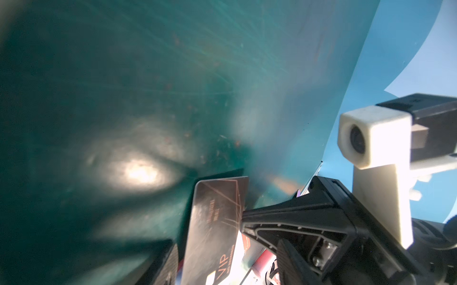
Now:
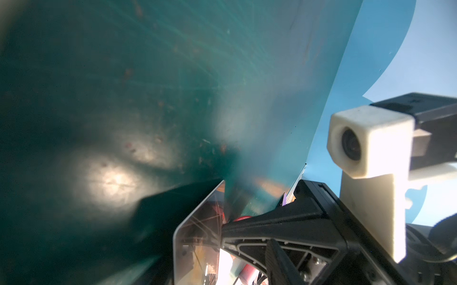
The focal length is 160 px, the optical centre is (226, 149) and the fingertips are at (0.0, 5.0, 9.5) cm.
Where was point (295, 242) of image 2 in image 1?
[308, 227]
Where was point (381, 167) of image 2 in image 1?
[384, 158]
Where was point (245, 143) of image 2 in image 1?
[257, 140]
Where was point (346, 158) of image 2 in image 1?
[354, 151]
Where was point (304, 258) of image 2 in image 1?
[316, 243]
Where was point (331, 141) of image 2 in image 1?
[340, 138]
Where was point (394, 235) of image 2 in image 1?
[400, 222]
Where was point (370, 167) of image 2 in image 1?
[372, 158]
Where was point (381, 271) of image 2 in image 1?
[390, 256]
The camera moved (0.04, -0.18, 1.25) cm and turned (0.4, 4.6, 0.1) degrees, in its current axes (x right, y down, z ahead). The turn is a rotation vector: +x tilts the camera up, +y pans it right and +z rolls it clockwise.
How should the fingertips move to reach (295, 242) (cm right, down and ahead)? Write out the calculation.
Match in image 1: (308, 227)
Lens distortion: small, but non-square pixels can throw off triangulation
Estimated depth ≈ 10.8 cm
Right of the camera ≈ 4.7 cm
Down from the camera ≈ 5.9 cm
Offset = (right, down, depth) - fingertips = (4.7, 5.9, 10.8) - (0.0, 5.0, 9.5) = (4.7, 0.9, 1.3) cm
Between the fingers? maybe
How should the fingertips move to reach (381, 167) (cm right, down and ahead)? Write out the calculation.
Match in image 1: (384, 158)
Lens distortion: small
With the camera's turn undone = (384, 158) rotated by (-0.4, -4.6, -0.1) degrees = (361, 158)
Disparity in x = 361 - 381 = -20 px
Pixels from centre = 361 - 226 = 135 px
Depth = (focal length · move right - pixels from centre · move ahead) / disparity = (160 · 0.04 - 135 · 1.25) / (-20) = (6.4 - 168.75) / (-20) = -162.35 / (-20) = 8.1 cm
Right of the camera ≈ 8.0 cm
Down from the camera ≈ 0.8 cm
Offset = (right, down, depth) - fingertips = (8.0, 0.8, 8.1) - (0.0, 5.0, 9.5) = (8.0, -4.2, -1.4) cm
Between the fingers? no
